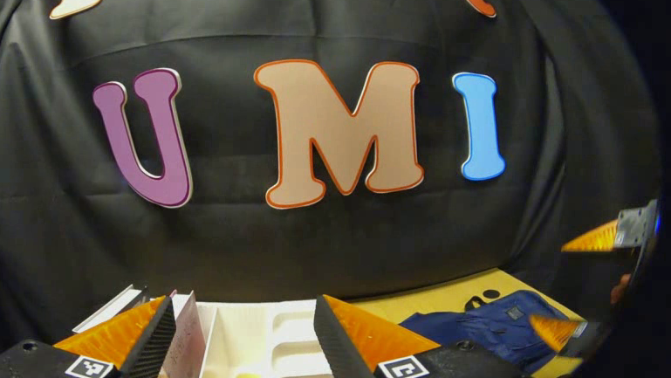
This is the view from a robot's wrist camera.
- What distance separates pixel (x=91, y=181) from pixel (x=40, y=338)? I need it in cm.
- 56 centimeters
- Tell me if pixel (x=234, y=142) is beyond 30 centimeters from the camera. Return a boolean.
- true
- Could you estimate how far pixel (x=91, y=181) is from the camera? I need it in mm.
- Its depth is about 454 millimeters.
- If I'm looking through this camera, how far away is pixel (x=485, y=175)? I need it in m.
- That's 0.67 meters.
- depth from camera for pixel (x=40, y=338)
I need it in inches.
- Somewhere near 12 inches.
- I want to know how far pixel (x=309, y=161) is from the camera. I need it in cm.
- About 53 centimeters from the camera.
